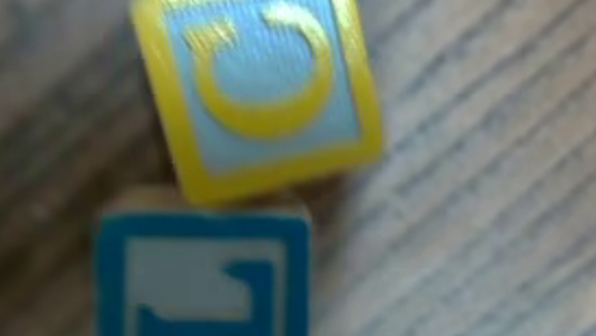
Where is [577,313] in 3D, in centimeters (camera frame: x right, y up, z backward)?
(5.8, -3.0, -14.0)

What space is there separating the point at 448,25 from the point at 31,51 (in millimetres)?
74

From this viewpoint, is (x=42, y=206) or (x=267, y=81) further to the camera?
(x=42, y=206)

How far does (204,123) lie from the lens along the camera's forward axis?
3.94 inches

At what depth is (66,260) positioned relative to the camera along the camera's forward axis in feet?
0.432

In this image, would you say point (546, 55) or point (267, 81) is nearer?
point (267, 81)

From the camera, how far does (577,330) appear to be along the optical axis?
0.461 ft

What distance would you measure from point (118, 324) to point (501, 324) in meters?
0.077

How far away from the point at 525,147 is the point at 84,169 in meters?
0.082

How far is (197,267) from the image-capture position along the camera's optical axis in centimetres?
10.2

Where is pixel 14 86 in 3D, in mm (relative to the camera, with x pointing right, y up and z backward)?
(-48, 14, -128)

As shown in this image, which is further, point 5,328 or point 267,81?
point 5,328

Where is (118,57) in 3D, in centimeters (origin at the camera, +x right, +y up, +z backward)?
(-3.0, 1.9, -12.9)

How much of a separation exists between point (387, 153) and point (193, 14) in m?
0.050

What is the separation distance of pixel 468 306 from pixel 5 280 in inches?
3.38

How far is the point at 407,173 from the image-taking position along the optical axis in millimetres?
135

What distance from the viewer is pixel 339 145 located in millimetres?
102

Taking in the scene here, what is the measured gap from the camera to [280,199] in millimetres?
105

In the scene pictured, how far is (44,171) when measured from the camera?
130 millimetres

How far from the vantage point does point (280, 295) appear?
10.3 centimetres

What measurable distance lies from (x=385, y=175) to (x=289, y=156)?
38mm
